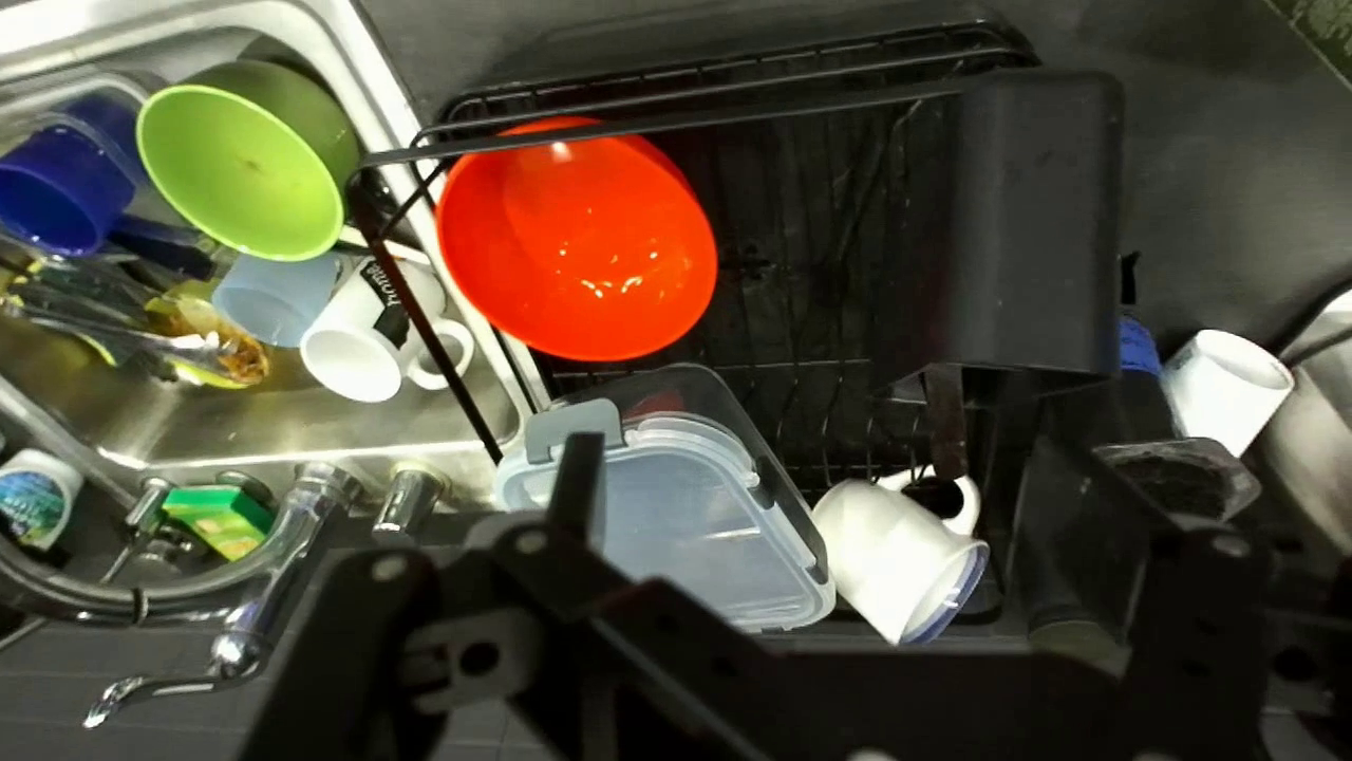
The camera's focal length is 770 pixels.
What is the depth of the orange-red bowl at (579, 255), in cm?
40.4
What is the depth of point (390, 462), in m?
0.704
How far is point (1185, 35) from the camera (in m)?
0.362
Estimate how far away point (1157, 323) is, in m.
0.480
